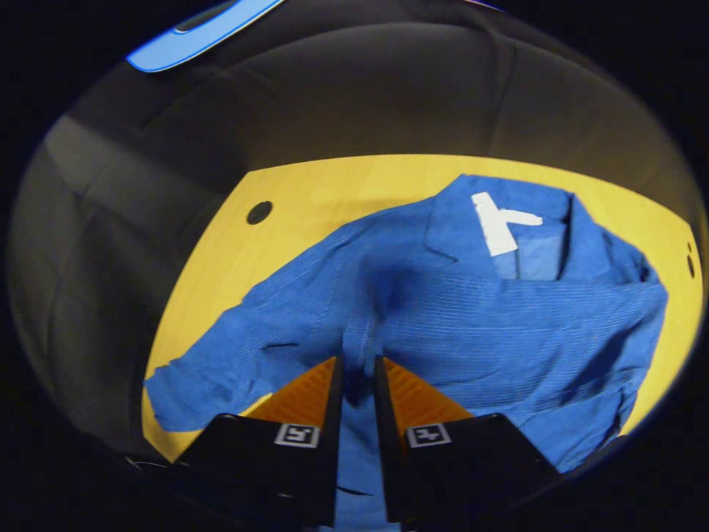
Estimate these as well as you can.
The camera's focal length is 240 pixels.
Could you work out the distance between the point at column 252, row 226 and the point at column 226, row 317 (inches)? Approximately 6.9 in
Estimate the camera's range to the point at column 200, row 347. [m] Approximately 0.270 m
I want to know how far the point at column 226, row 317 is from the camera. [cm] Approximately 27.7 cm
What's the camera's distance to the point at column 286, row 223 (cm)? Approximately 33.7 cm
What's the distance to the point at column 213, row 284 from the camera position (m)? Approximately 0.333 m
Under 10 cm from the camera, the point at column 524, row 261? No
